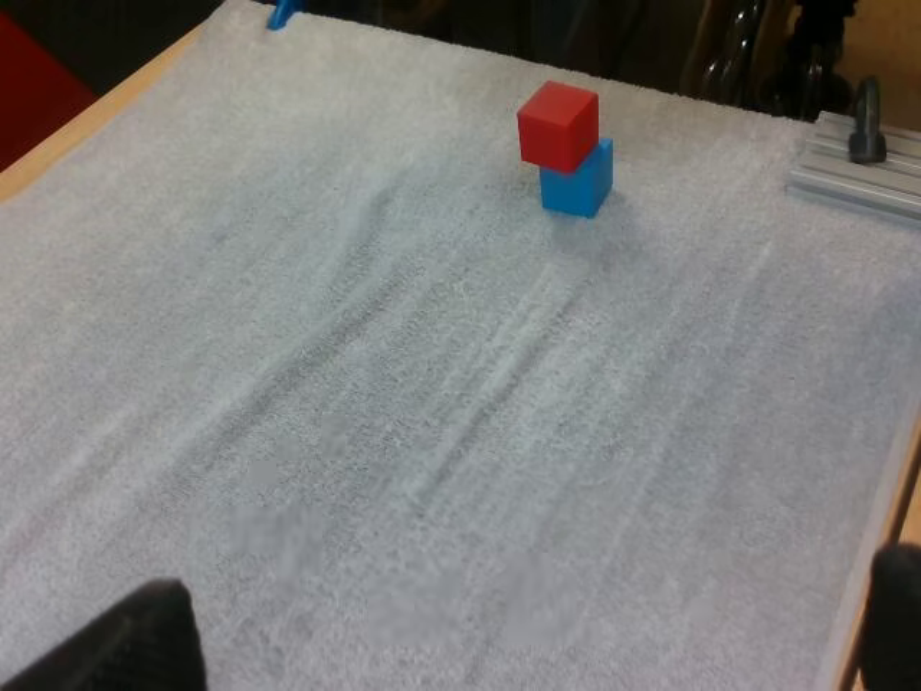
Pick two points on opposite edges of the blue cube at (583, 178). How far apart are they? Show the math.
Physical size ≈ 4.9 cm
Opposite edges: (540, 178), (612, 178)
Size in the image = 612 - 540 = 72 px
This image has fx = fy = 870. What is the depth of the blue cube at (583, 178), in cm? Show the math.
Distance from the camera = focal length · physical size / size in the image = 870 · 4.9 / 72 = 59.2 cm
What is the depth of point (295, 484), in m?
0.464
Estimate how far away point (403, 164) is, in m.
0.646
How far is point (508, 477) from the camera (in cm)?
45.0
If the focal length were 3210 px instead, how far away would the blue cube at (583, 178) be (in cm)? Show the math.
Distance from the camera = focal length · physical size / size in the image = 3210 · 4.9 / 72 = 218.5 cm
